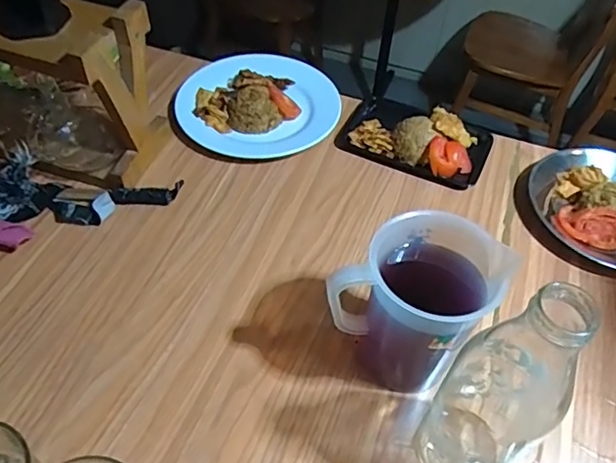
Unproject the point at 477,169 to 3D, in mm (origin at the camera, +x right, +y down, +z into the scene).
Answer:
(245, -89, 764)

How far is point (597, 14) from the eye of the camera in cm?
200.8

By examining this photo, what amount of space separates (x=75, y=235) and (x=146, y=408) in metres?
0.256

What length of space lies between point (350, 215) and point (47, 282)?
0.386 m

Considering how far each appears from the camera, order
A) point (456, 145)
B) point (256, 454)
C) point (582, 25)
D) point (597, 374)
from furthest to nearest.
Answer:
point (582, 25)
point (456, 145)
point (597, 374)
point (256, 454)

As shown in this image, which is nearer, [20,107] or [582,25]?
[20,107]

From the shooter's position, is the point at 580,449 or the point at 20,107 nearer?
the point at 580,449

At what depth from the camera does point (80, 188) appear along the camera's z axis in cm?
71.4

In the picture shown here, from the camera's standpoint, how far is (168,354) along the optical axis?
579mm

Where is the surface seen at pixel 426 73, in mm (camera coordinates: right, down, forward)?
(587, -782, 2629)

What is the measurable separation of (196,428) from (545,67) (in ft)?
6.654

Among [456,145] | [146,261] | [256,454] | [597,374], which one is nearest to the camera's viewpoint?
[256,454]

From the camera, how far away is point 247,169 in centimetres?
77.4

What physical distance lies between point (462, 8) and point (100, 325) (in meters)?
2.310

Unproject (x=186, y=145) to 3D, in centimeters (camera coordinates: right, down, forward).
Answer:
(-18.0, -12.8, 78.8)

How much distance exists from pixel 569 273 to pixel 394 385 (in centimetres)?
28.5

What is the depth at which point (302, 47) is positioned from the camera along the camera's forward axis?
8.990 feet

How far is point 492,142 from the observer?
80.4 cm

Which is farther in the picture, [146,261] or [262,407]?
[146,261]

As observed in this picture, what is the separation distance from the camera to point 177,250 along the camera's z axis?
2.195ft

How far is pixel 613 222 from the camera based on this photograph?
687 millimetres

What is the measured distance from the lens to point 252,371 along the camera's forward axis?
0.567 metres

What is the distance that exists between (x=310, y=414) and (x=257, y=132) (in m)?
0.437
